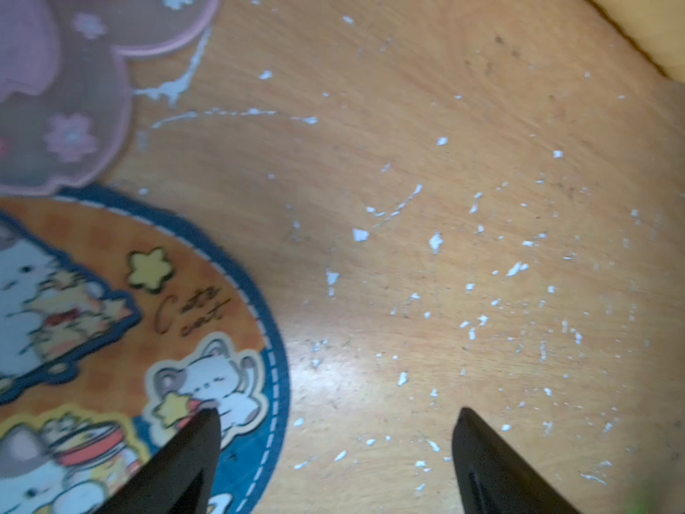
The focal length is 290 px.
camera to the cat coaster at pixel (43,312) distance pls 10 cm.
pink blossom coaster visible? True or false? True.
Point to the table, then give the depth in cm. (487,222), 19 cm
